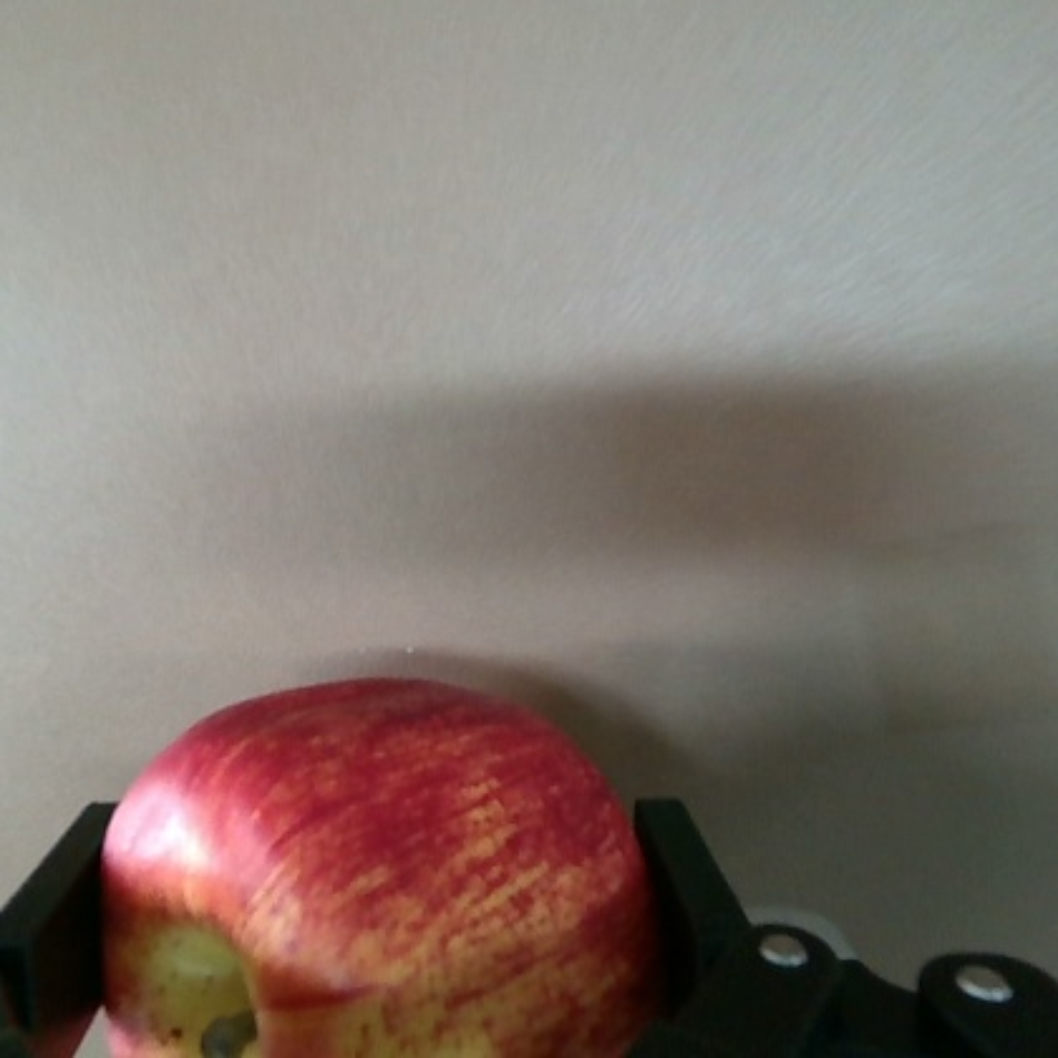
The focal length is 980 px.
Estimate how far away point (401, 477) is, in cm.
16.9
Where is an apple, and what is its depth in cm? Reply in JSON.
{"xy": [356, 867], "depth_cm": 10.7}
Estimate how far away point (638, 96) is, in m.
0.15
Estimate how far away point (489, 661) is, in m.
0.17
